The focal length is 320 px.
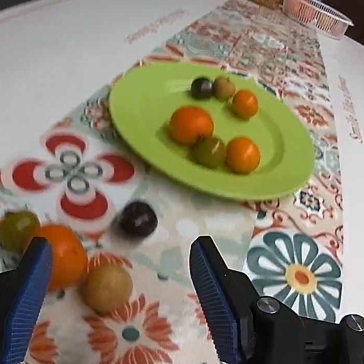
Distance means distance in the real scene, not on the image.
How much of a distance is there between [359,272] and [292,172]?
0.378 feet

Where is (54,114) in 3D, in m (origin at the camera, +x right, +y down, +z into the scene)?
(-0.122, -0.065, 0.286)

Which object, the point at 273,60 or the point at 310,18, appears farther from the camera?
the point at 310,18

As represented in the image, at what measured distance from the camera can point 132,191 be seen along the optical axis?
24.7 centimetres

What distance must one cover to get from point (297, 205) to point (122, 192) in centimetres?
16.1

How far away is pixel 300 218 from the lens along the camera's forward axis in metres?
0.28

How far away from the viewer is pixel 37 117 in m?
0.28

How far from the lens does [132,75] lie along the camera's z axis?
333 millimetres

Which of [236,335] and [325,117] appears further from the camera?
[325,117]

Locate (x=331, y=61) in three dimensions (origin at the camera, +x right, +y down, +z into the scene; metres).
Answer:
(0.372, -0.275, 0.672)

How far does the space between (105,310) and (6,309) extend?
104 millimetres

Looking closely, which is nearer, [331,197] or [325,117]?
[331,197]

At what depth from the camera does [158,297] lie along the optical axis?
192 mm

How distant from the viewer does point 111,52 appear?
1.333ft

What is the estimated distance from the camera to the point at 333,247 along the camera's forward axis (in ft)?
0.86

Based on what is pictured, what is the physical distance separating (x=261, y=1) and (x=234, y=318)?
1.09m

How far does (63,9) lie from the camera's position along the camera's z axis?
19.72 inches
